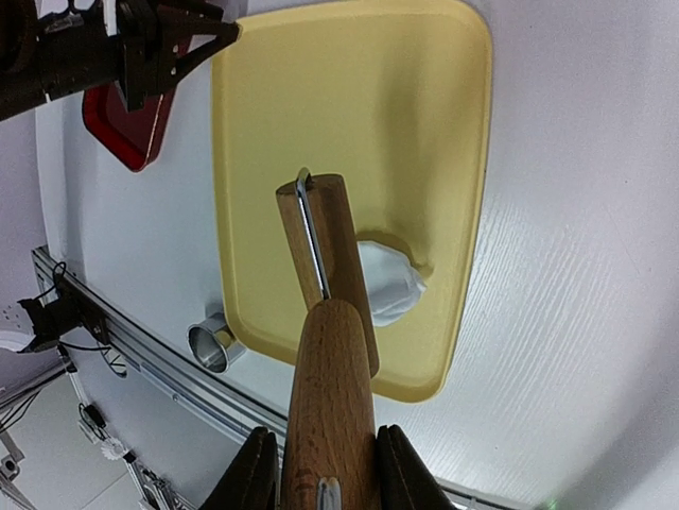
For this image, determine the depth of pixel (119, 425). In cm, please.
Pixel (119, 425) has a depth from the camera of 70.5 cm.
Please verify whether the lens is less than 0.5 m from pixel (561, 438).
Yes.
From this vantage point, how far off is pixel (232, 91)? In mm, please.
The distance between the lens and pixel (232, 91) is 285 mm.
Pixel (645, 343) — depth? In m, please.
The distance from the camera to pixel (645, 343) is 0.194 m.
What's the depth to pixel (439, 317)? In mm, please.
Pixel (439, 317) is at a depth of 266 mm.
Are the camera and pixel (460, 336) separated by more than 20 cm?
Yes.
